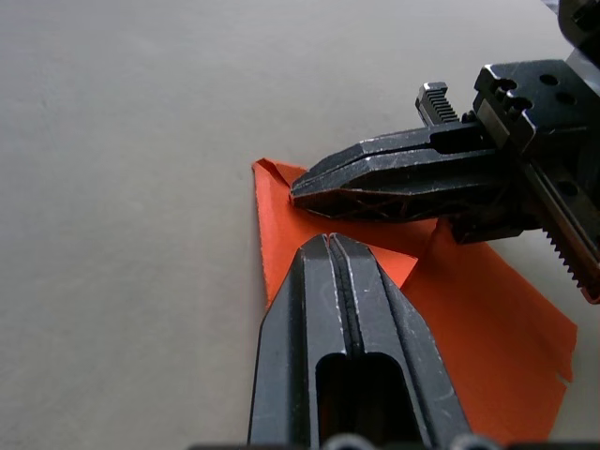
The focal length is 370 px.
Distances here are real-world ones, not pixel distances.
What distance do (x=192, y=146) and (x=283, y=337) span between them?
9.6cm

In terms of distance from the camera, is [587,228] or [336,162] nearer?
[587,228]

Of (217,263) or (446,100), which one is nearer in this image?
(217,263)

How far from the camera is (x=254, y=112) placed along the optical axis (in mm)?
161

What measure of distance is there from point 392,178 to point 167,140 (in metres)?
0.082

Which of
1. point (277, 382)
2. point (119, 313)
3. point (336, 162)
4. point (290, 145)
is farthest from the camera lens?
point (290, 145)

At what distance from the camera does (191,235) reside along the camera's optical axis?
117mm

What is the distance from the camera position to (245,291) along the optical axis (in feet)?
0.369

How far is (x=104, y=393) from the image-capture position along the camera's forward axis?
8.6cm

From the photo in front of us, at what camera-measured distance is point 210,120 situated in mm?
149

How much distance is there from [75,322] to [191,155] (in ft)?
0.225

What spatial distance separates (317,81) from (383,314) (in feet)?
0.503

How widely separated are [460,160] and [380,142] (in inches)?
1.04

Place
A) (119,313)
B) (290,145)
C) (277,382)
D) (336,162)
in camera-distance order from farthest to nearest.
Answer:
(290,145) > (336,162) > (119,313) > (277,382)

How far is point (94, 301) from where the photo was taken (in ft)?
0.316

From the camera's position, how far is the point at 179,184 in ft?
0.414

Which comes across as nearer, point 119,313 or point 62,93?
point 119,313

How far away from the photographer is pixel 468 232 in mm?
136

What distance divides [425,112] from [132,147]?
0.377ft

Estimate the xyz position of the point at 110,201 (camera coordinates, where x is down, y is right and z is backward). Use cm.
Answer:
(-0.7, -5.9, -11.4)

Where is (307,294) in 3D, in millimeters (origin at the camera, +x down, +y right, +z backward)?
(13, 1, -66)

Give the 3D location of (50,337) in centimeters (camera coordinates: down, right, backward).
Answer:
(2.8, -6.1, -8.9)

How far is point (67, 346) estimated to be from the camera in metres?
0.089
